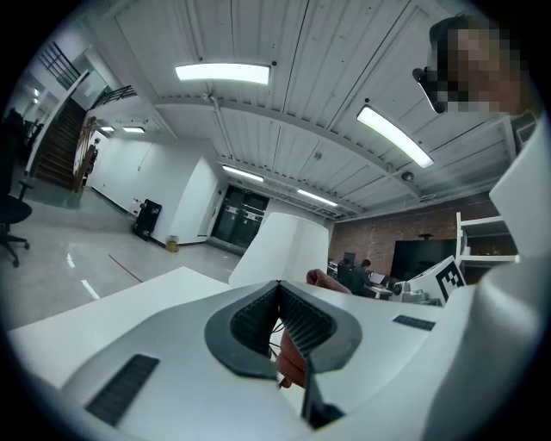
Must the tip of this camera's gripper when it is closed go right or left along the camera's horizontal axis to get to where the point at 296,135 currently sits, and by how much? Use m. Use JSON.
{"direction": "right", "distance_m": 0.360}

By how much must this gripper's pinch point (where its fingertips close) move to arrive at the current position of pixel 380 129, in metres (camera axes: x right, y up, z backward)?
(1.137, 1.036, -0.909)

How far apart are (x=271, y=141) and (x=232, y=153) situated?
1.374 m

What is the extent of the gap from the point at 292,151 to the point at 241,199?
2665 millimetres

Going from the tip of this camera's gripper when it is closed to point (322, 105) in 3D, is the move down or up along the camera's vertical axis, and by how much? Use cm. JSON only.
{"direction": "up", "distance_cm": 159.7}

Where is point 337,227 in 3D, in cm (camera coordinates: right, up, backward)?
(238.1, -33.0, -472.9)

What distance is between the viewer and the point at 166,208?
8.200 feet

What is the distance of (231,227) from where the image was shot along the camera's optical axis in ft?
14.546

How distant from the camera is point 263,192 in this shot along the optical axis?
4460 mm

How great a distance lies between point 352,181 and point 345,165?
56.6cm

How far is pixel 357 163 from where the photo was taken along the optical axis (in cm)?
215.4

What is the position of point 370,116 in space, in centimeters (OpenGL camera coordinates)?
(97.2, 105.8, -94.9)

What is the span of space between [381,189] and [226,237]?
4778 millimetres

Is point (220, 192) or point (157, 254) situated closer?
point (157, 254)

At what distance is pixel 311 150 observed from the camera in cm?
233.6

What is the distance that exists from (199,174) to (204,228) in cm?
197.8

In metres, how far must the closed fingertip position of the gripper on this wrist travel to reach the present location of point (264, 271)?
0.109

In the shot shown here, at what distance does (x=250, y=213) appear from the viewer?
4.554 metres

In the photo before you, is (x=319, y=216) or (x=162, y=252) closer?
(x=162, y=252)

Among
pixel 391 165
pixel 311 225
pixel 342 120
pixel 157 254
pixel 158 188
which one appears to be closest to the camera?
pixel 311 225

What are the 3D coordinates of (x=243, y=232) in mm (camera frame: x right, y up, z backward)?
(-1159, -483, -4470)

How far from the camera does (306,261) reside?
21.5 cm

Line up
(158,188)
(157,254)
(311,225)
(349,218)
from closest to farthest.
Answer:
1. (311,225)
2. (157,254)
3. (158,188)
4. (349,218)

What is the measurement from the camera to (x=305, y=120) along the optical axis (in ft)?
5.577

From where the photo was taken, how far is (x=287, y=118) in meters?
1.683

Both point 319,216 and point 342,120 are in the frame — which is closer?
point 342,120

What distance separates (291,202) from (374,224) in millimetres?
2739
